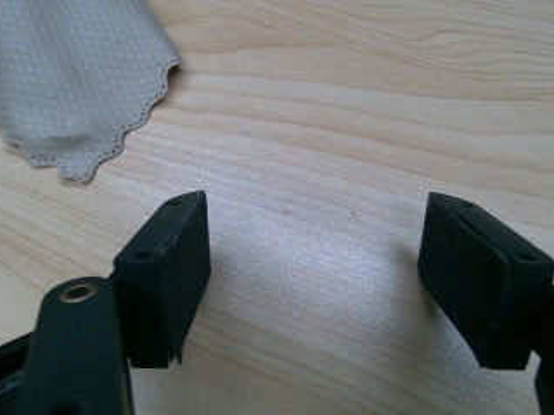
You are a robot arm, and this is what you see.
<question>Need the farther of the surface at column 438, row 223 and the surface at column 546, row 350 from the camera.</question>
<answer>surface at column 438, row 223</answer>
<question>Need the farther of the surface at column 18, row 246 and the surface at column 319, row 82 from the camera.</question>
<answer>surface at column 319, row 82</answer>
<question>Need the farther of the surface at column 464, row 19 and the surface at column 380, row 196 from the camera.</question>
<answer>surface at column 464, row 19</answer>
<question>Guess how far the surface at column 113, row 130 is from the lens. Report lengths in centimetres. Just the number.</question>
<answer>13.2</answer>
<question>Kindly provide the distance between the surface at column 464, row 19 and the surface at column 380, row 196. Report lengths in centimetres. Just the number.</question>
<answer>10.1</answer>
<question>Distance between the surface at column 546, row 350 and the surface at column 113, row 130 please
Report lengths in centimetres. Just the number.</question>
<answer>13.4</answer>
